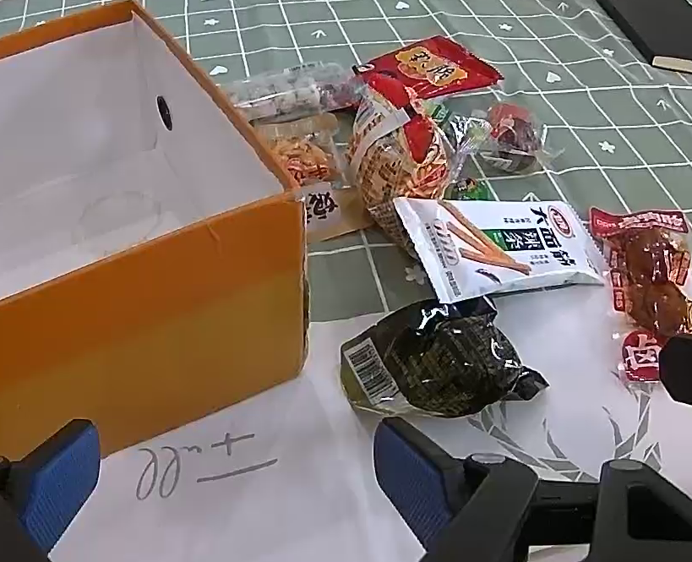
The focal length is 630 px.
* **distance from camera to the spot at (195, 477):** 27.0 centimeters.
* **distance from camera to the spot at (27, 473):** 9.7 centimeters.
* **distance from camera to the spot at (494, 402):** 29.2 centimeters.
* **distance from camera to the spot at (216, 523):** 25.7 centimeters.
